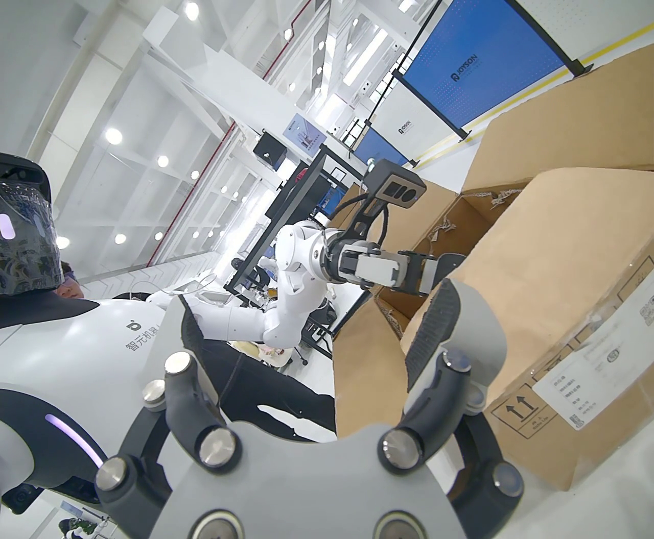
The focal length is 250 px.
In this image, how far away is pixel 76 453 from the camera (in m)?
0.265

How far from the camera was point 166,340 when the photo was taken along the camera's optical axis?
0.092 meters

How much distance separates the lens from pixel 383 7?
14.643 feet

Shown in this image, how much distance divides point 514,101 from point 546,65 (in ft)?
1.600

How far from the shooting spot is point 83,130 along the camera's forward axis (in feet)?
10.570

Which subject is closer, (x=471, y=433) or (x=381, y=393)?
(x=471, y=433)

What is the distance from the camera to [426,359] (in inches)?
3.31

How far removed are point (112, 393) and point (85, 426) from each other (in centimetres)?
4.2

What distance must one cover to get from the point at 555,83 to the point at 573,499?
9.662 feet

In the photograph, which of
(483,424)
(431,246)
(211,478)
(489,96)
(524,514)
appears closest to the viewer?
(211,478)

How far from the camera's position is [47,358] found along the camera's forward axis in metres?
0.281

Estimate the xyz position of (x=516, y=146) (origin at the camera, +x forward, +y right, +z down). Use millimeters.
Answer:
(310, 260, -167)

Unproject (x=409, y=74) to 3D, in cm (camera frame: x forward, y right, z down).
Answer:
(268.4, 101.1, -225.3)

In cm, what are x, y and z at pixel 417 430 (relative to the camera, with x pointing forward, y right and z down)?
(6.0, 2.4, 3.9)

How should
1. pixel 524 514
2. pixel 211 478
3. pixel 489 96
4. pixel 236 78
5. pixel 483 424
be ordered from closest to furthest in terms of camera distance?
1. pixel 211 478
2. pixel 483 424
3. pixel 524 514
4. pixel 489 96
5. pixel 236 78

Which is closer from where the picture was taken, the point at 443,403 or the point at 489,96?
the point at 443,403

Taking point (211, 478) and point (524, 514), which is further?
point (524, 514)

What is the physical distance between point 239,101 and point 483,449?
537.5 cm

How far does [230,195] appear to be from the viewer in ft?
20.733

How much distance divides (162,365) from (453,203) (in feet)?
1.574

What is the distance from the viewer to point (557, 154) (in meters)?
0.245

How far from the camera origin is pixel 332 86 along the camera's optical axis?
221.28 inches

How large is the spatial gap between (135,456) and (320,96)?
7.144 metres
